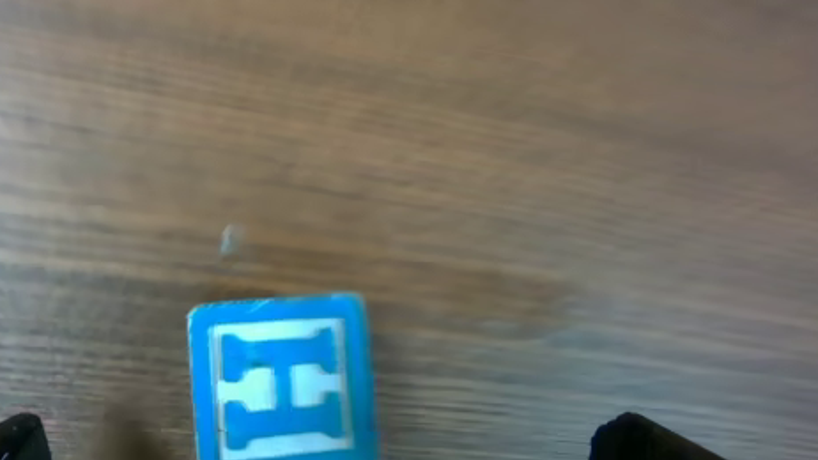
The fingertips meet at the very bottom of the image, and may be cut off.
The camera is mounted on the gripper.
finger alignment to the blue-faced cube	0.008 m to the left, 0.013 m up
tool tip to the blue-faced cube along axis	0.009 m
